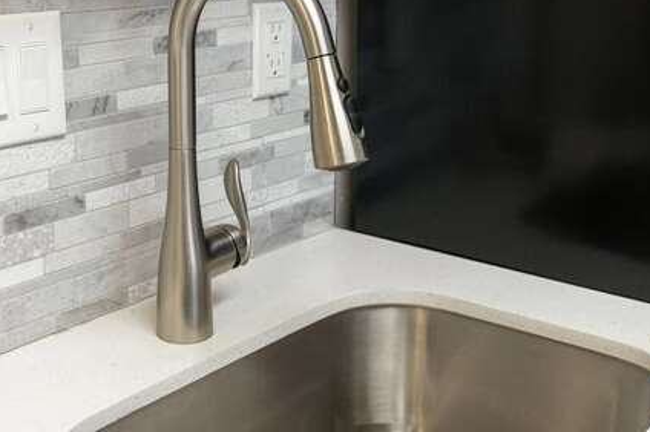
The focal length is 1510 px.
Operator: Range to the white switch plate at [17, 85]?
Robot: 1.41 metres
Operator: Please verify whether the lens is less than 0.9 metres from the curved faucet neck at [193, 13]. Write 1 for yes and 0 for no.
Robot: 0
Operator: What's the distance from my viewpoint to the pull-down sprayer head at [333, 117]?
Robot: 1.36 metres
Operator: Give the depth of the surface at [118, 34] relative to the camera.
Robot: 1.51 metres
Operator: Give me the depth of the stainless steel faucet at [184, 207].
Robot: 1.46 metres
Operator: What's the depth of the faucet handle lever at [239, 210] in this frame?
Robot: 1.50 metres
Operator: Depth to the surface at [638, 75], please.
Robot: 1.58 metres
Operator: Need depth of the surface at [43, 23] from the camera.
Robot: 1.43 metres
